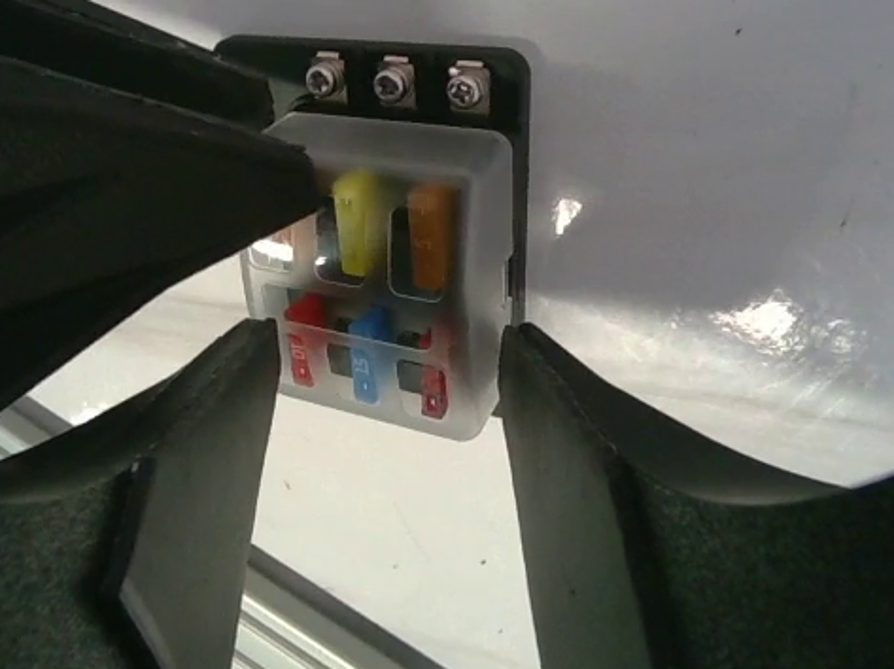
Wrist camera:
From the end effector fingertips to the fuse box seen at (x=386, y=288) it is 1.6 centimeters.
